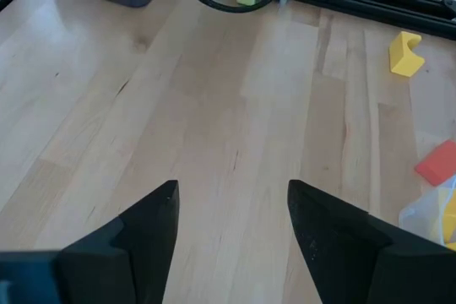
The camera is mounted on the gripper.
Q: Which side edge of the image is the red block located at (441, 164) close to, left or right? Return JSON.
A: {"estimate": "right"}
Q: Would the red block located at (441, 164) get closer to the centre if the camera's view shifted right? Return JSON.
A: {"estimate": "yes"}
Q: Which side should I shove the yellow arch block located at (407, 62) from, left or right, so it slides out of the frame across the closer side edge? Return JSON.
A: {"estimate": "left"}
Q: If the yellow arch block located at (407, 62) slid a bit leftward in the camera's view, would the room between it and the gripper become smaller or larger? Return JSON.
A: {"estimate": "smaller"}
